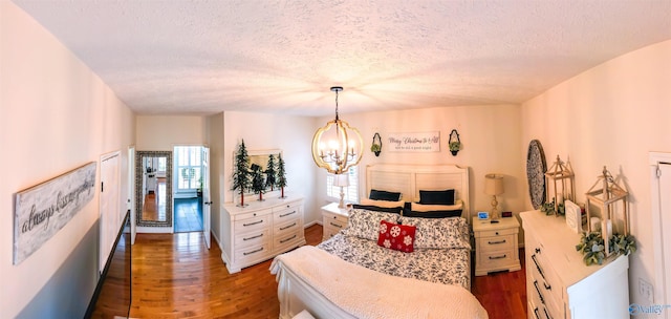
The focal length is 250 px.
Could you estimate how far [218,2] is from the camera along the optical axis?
1.02 meters

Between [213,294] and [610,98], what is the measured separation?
4217mm

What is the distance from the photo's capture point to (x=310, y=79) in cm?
216

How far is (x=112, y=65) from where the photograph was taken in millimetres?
1795

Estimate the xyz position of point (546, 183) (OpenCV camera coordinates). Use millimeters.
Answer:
(2332, 260, 2814)

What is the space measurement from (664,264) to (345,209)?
348 centimetres

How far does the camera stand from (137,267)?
3.84m

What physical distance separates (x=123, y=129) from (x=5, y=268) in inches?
124

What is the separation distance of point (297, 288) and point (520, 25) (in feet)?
8.36

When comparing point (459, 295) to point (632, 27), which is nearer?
point (632, 27)

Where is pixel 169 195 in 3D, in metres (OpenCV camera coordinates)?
(-3.39, 0.74, 5.21)

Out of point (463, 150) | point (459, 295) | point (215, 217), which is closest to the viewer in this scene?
point (459, 295)

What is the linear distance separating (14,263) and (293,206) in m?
3.47

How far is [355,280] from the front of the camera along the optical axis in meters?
2.27

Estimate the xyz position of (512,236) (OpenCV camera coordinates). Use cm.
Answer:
(240, 105, 346)

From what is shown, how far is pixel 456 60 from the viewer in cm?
171

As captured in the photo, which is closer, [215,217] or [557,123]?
[557,123]

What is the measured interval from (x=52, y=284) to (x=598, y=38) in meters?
3.26

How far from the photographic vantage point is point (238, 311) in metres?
2.85

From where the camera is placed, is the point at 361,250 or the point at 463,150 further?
the point at 463,150

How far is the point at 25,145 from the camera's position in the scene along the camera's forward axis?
45.4 inches

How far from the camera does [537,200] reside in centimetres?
306

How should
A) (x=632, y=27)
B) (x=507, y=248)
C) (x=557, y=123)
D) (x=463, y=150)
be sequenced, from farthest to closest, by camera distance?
(x=463, y=150) > (x=507, y=248) > (x=557, y=123) > (x=632, y=27)
